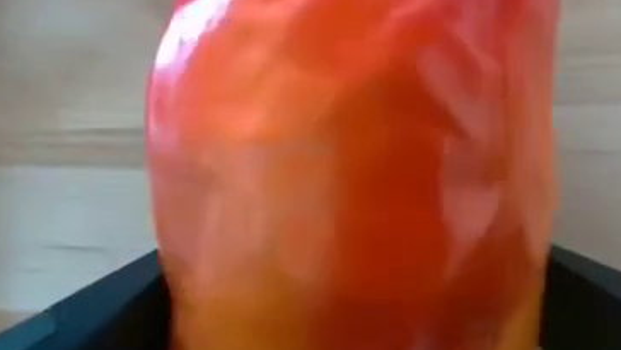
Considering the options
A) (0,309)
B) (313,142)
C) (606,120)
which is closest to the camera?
(313,142)

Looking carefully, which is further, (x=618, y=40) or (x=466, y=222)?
(x=618, y=40)

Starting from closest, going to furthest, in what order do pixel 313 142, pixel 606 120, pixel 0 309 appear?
pixel 313 142 → pixel 606 120 → pixel 0 309

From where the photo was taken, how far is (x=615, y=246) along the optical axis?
0.106m

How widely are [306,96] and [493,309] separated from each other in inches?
1.57

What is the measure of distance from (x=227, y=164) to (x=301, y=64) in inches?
0.63

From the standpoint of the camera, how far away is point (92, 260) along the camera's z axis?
131 millimetres

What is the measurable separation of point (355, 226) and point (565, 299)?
0.149 ft

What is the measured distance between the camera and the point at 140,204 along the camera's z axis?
0.130 metres

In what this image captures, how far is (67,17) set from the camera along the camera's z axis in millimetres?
139

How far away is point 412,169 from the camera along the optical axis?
70 millimetres

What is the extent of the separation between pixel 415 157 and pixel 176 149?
32 millimetres

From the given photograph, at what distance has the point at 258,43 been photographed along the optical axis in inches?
2.81

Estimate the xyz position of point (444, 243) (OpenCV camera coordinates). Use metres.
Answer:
(0.017, 0.009, 0.072)

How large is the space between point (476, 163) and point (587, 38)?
0.057 m

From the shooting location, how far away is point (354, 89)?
6.8cm

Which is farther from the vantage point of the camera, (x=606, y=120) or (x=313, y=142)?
(x=606, y=120)

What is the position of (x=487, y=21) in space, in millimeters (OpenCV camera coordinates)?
(23, -20, 73)

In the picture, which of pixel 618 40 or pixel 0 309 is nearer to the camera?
pixel 618 40

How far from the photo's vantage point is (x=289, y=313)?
0.070 metres

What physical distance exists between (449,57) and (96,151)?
0.095m

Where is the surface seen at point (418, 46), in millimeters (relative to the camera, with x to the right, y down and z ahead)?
(14, -16, 69)

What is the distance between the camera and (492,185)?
74 millimetres
